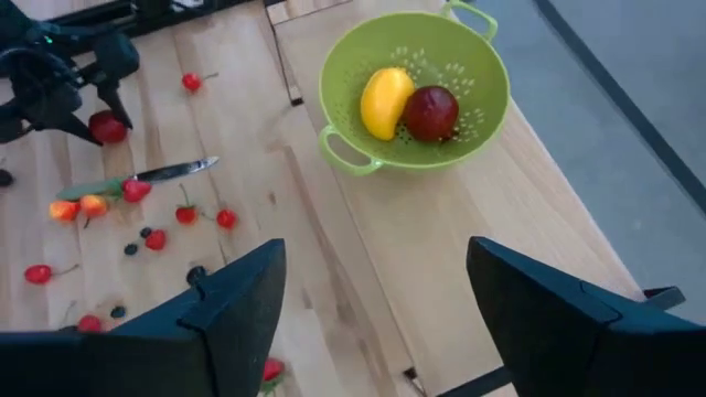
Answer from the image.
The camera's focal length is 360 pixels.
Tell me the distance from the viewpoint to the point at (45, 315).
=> 17.2 inches
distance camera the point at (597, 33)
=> 65.9 inches
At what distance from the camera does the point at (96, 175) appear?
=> 19.9 inches
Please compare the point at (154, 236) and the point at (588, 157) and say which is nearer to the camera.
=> The point at (154, 236)
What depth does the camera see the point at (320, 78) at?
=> 11.4 inches
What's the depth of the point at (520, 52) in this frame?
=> 65.1 inches
